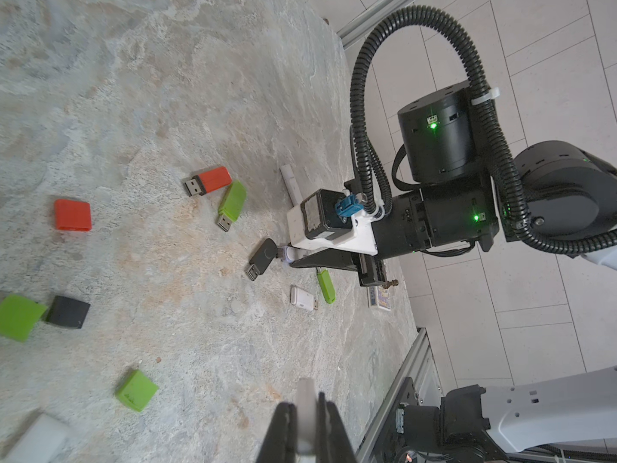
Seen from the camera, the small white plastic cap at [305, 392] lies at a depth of 3.6 inches.
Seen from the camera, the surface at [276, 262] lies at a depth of 12.6 inches.
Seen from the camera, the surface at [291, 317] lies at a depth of 12.5 inches.
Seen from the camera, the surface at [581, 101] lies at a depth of 21.9 inches.
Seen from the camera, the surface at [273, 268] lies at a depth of 12.3 inches.
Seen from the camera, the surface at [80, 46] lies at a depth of 8.1 inches.
